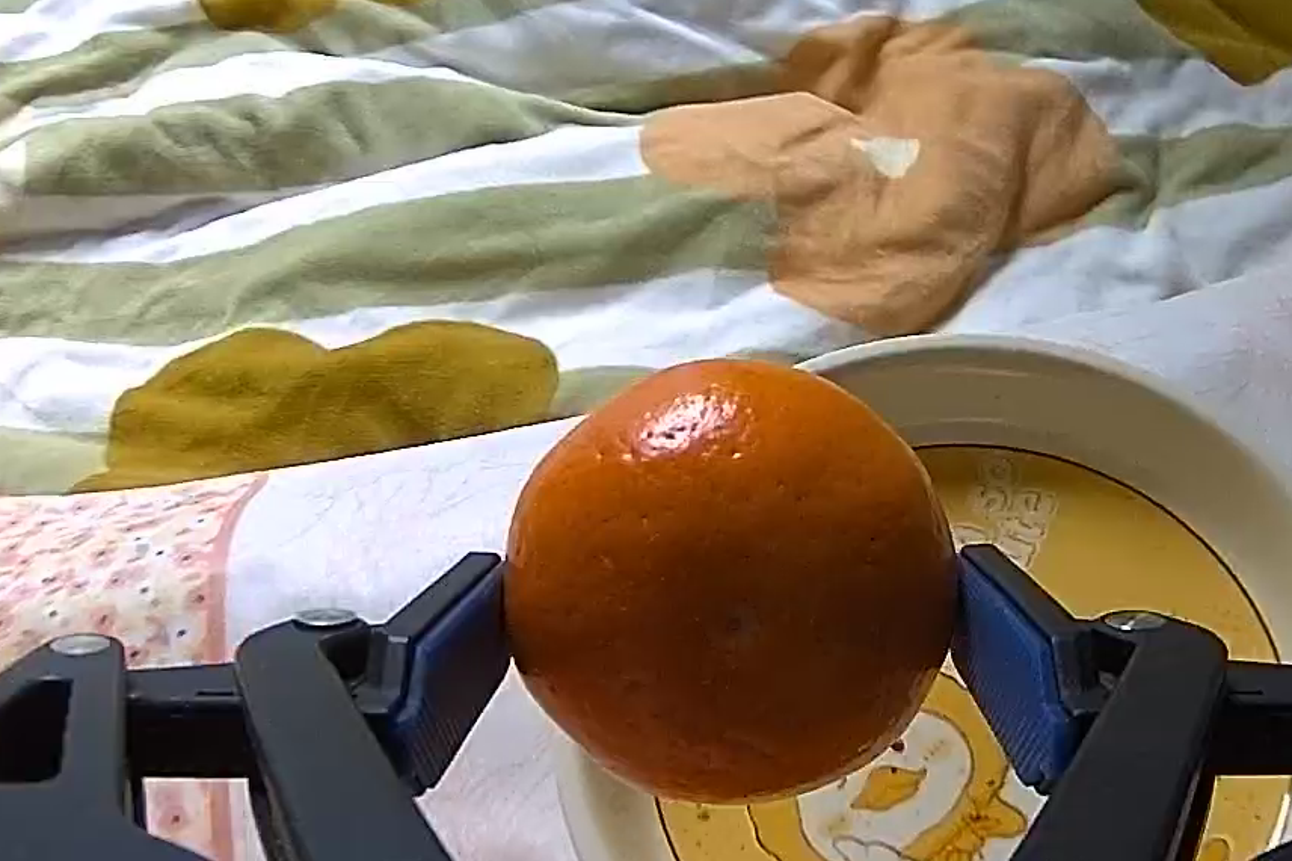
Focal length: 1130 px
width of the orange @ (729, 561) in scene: 2.2in.
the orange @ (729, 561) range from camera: 4.9in.
